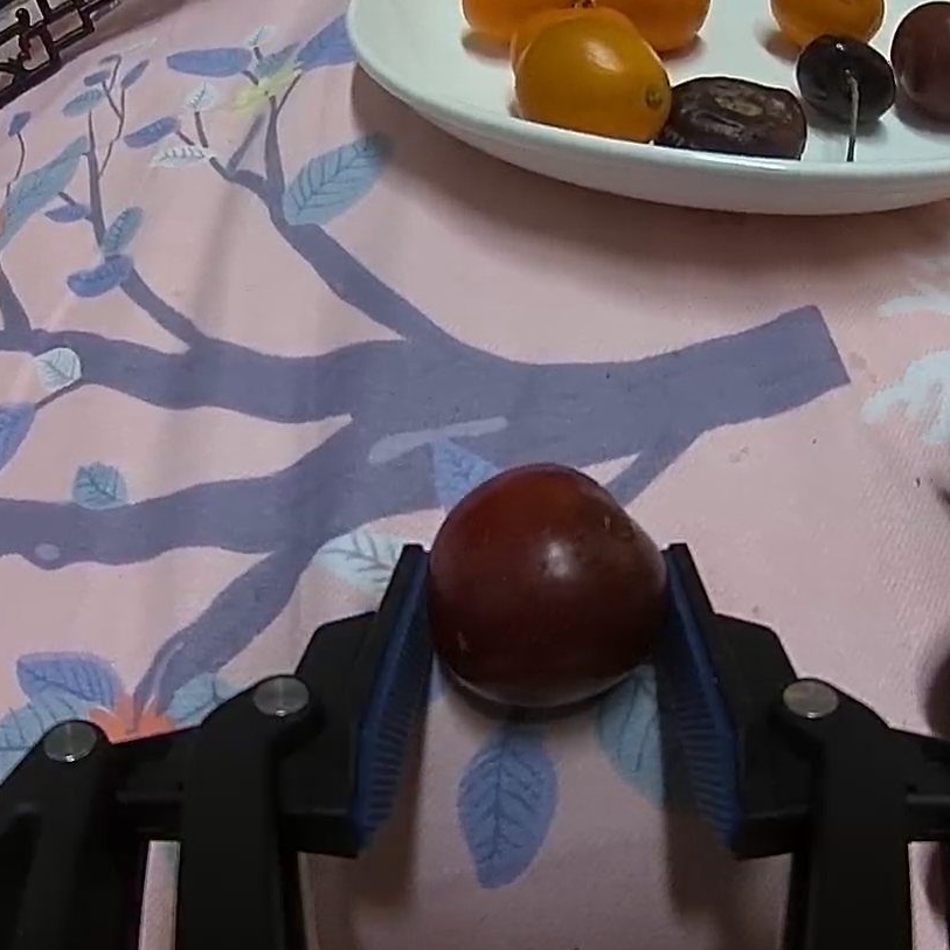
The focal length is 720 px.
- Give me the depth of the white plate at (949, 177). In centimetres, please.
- The white plate at (949, 177) sits about 14.2 cm away.
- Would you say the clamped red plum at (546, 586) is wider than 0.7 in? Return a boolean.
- true
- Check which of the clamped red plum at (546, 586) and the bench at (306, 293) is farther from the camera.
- The bench is farther.
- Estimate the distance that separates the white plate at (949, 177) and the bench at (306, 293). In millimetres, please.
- 160 mm
